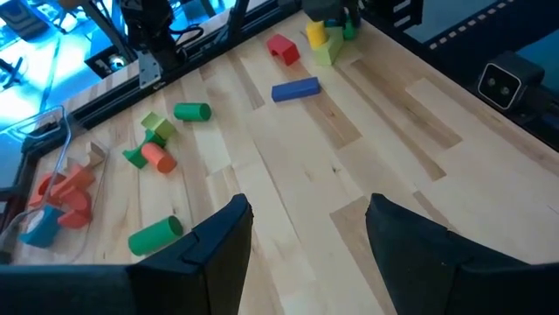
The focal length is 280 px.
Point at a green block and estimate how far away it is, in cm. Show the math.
Position in the image: (327, 52)
Opposite edges: (320, 64), (338, 27)
Apparent span = sqrt((338 - 320)^2 + (64 - 27)^2) = 41 px
Actual span ≈ 6.6 cm
Distance = focal length * actual span / apparent span = 280 * 6.6 / 41 = 45.1 cm
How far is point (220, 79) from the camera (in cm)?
54.9
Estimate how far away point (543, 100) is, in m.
0.28
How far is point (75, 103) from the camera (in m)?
0.70
